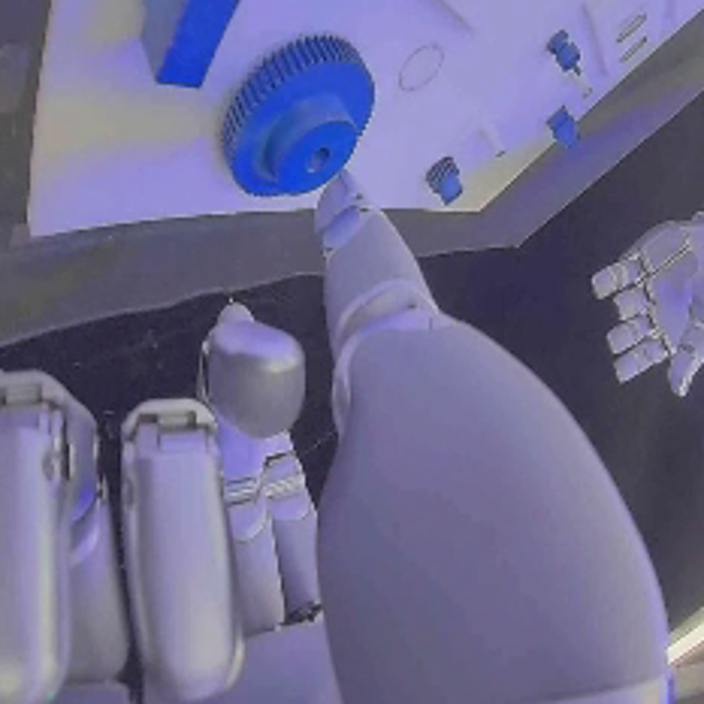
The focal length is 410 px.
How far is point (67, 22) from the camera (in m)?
0.070
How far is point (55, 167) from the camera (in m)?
0.104
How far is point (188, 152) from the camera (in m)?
0.137
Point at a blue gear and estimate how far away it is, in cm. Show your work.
Location: (294, 122)
Edges: (238, 179), (360, 58)
Apparent span = √((360 - 238)² + (179 - 58)²) = 172 px
Real span ≈ 5.7 cm
Depth = focal length · real span / apparent span = 410 · 5.7 / 172 = 13.6 cm
